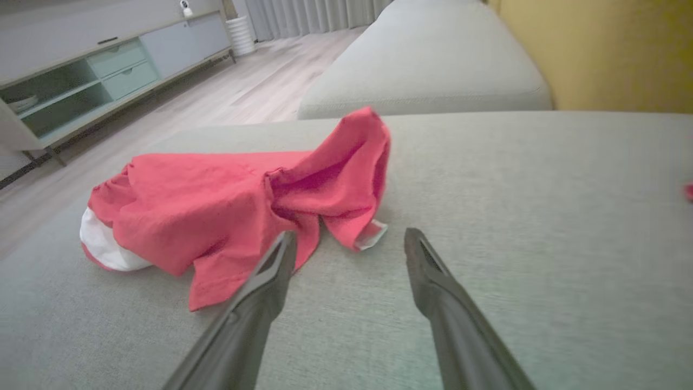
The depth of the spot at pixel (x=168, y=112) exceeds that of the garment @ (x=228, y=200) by 175 centimetres.
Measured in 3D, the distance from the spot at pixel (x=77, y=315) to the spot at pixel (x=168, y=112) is 221 centimetres.
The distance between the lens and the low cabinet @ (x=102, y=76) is 170 centimetres.
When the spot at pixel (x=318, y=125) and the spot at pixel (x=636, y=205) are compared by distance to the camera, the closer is the spot at pixel (x=636, y=205).
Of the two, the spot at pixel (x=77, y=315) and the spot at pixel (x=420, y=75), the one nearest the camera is the spot at pixel (x=77, y=315).
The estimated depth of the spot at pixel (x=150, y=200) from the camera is 26 centimetres.
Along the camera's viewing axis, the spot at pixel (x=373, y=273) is 20 centimetres out.
